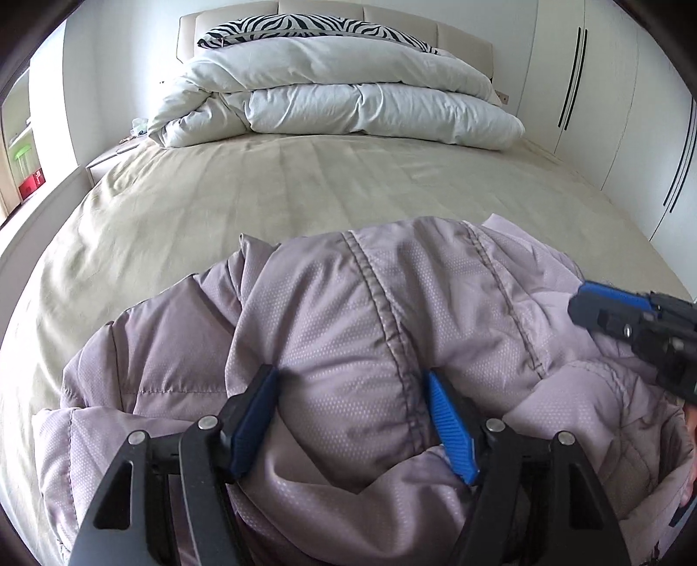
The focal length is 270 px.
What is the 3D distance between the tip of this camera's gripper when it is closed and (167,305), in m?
0.11

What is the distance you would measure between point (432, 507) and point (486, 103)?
31.33 inches

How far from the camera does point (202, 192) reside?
0.29 m

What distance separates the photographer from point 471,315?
0.12 meters

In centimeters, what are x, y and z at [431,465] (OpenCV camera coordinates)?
(3.0, 5.9, 7.9)

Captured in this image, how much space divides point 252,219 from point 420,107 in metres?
0.49

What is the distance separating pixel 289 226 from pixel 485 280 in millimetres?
186

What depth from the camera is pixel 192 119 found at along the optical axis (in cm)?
39.5

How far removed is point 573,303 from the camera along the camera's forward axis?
106mm

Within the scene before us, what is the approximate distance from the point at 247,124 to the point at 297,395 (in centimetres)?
59.6

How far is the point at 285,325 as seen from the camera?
117 millimetres

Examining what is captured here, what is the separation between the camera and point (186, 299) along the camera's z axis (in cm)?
13.7

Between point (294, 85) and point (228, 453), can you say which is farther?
point (294, 85)

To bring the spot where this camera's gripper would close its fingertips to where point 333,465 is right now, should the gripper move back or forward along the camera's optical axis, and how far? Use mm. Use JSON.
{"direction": "back", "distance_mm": 44}

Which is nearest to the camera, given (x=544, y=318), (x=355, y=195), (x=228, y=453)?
(x=228, y=453)

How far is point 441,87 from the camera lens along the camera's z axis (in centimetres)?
46.4

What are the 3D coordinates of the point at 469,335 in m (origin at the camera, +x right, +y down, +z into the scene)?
(0.056, 0.015, 0.113)

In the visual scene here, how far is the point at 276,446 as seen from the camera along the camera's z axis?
8.1 centimetres

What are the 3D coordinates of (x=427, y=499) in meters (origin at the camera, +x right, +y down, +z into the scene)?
(0.026, 0.065, 0.067)

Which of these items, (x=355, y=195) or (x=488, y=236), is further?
(x=355, y=195)

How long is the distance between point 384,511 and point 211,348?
105 mm

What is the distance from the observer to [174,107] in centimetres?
36.0

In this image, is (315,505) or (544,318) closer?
(315,505)

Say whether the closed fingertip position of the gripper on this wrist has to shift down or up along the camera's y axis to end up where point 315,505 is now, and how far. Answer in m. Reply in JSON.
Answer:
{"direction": "down", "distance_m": 0.026}

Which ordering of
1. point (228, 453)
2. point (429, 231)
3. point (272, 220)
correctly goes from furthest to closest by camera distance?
point (272, 220) → point (429, 231) → point (228, 453)

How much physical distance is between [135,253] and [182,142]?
38.5 centimetres

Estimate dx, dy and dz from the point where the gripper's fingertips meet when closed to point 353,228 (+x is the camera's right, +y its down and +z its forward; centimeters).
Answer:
(0.7, -10.7, 12.7)
